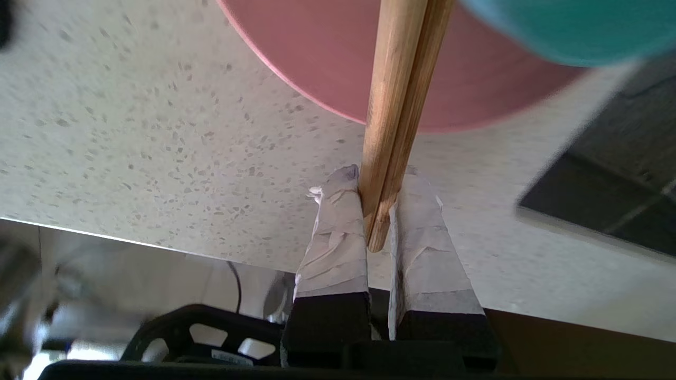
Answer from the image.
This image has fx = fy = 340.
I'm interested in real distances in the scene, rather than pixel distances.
Q1. Compute the norm of the vector from the point at [49, 85] to the point at [86, 74].
A1. About 0.7 inches.

Q2. Report the depth value at the point at [86, 74].
A2. About 6.1 inches.

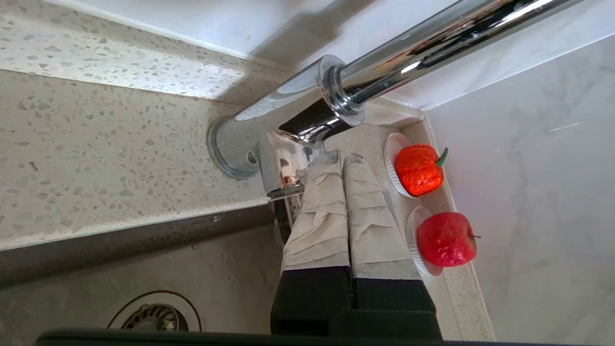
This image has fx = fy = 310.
Q3. Compute the norm of the vector from the point at [213, 30] to the short chrome lever at [283, 167].
A3. About 3.4 inches.

Q4. Report the depth value at the point at [554, 201].
A4. About 16.0 inches.

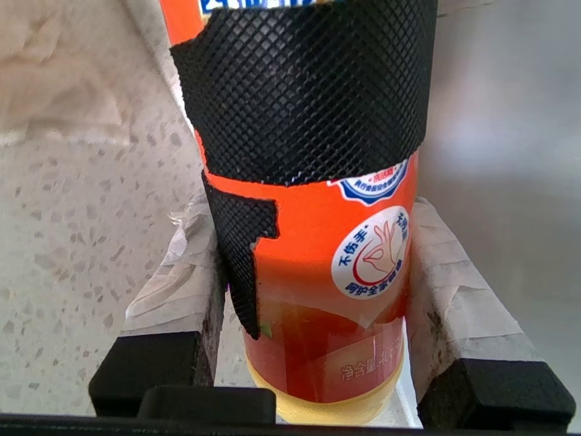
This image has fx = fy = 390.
Q5. Compute the norm of the vector from the point at [554, 307] to the point at [19, 332].
A5. About 6.4 inches.

Q6. Report the depth value at the point at [183, 298].
A6. About 3.6 inches.

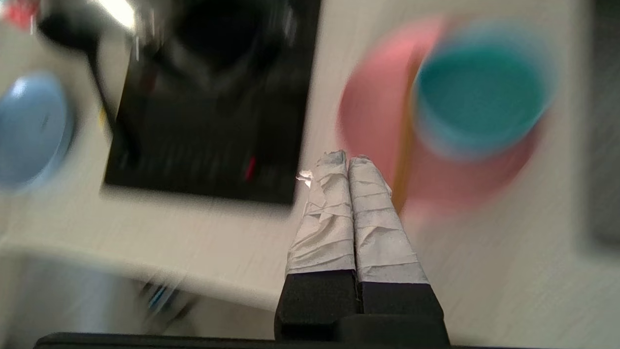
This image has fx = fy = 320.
Q7. Compute the norm of the vector from the chopsticks at [404, 159] to the bowl at [479, 95].
A7. About 4.0 inches.

Q8. Report the depth value at the chopsticks at [404, 159].
A8. About 13.0 inches.

